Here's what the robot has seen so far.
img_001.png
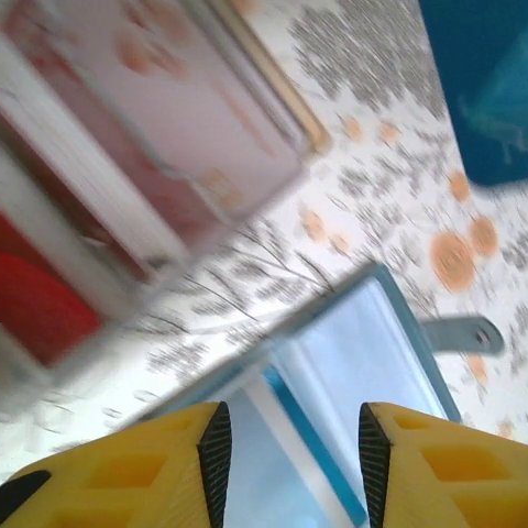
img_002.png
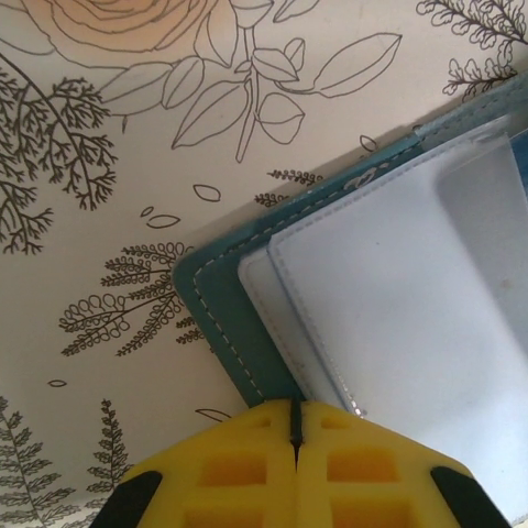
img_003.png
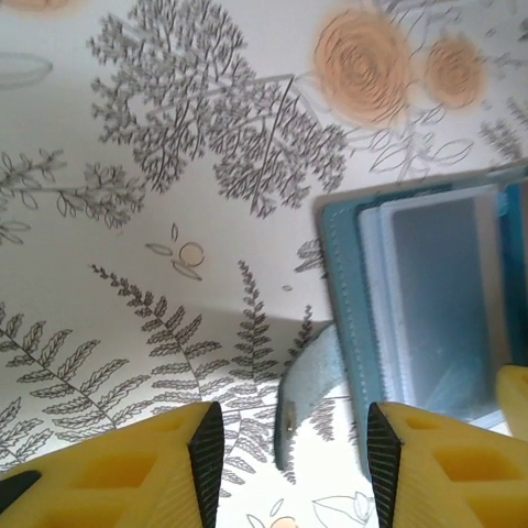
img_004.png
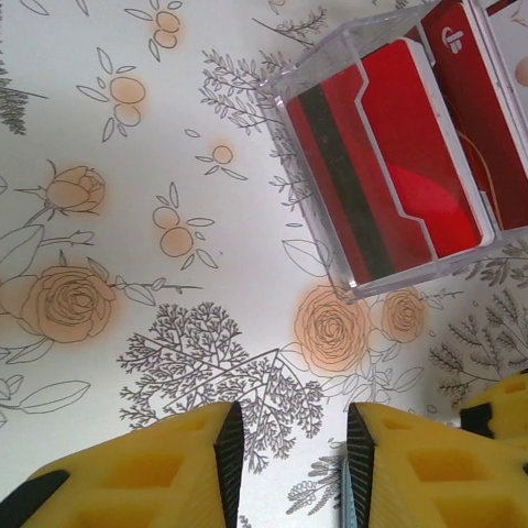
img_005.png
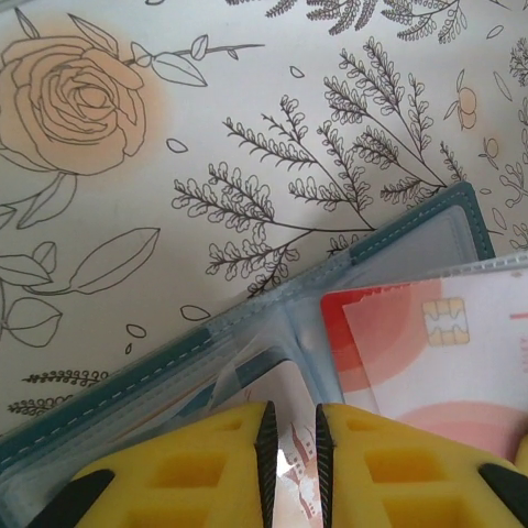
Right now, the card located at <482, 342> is 44 mm from the gripper tips.
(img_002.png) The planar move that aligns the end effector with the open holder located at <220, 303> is 16 mm left and 26 mm up.
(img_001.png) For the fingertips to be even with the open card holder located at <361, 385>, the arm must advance 99 mm.
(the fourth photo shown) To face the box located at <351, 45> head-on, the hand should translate 23 mm right and 76 mm up.
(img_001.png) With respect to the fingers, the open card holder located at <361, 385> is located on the right.
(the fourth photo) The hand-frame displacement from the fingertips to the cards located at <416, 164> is 48 mm right, 34 mm up and 99 mm forward.
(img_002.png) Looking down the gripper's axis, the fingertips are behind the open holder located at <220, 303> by 7 mm.
